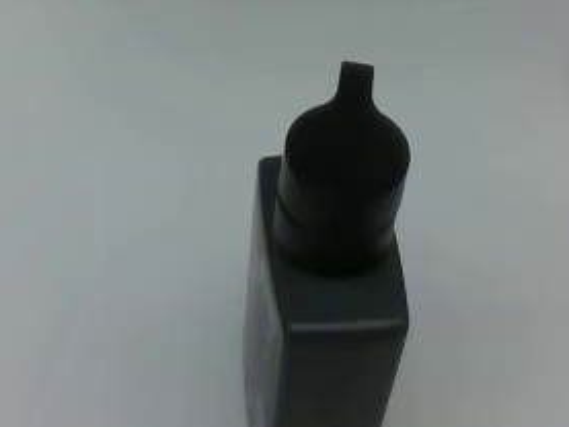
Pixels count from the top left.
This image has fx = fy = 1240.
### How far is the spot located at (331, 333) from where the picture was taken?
0.296m.

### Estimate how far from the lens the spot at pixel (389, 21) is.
0.521m.

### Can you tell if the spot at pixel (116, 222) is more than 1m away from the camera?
No.

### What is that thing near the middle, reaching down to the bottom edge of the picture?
It looks like a dark, boxy bottle with a round flip-top cap.

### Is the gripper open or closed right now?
Can't tell, no gripper is visible.

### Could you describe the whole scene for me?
A dark, rectangular container with a rounded cap stands against a plain, pale grey surface. The cap has a small tab sticking out from its edge, and nothing else stands out around it. The picture is a little blurry.

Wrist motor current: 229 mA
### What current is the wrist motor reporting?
229 mA

